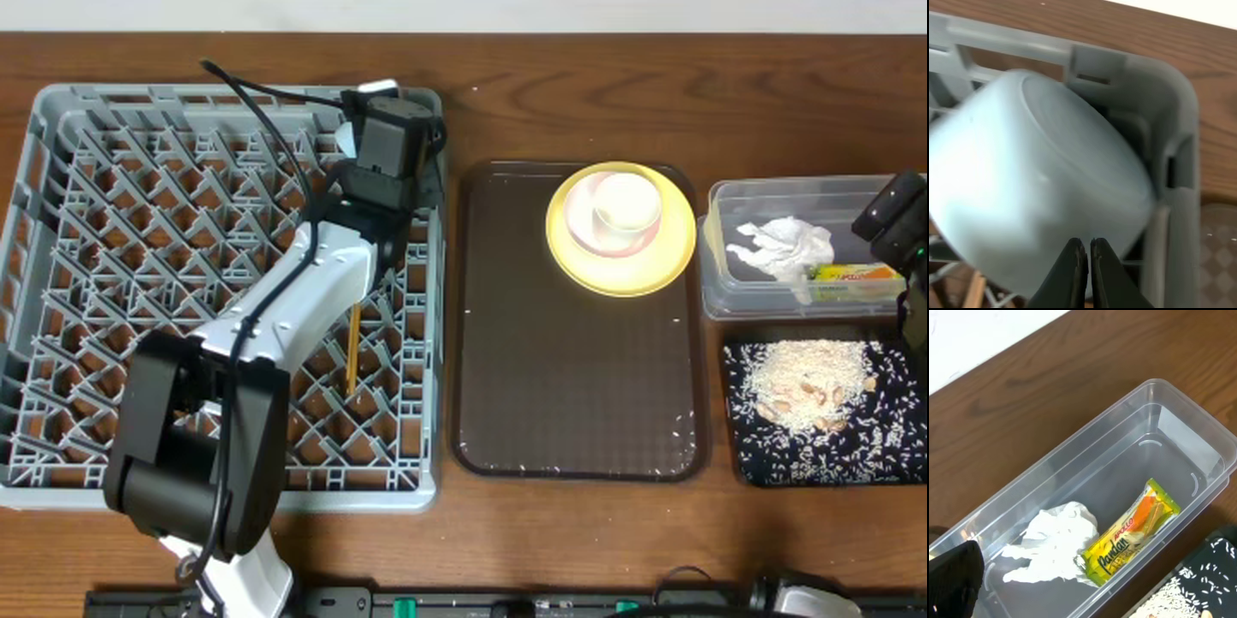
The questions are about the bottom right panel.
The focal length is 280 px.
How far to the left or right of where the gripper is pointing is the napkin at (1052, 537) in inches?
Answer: Probably 2.8 inches to the left.
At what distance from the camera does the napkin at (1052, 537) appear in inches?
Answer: Estimated at 12.6 inches.
